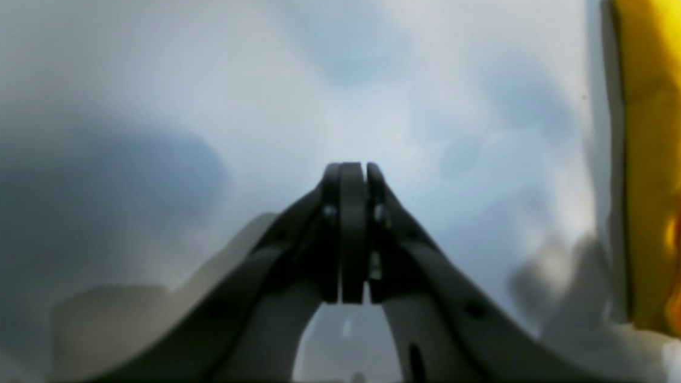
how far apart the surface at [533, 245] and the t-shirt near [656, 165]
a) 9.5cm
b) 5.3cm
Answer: a
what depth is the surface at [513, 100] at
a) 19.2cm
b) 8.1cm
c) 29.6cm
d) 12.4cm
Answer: a
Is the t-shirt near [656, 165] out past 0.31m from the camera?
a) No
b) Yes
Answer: a
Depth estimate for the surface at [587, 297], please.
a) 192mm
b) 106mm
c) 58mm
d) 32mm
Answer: a
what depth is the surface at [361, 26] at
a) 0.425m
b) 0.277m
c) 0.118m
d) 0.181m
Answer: d
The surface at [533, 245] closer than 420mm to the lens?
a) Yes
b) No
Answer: a
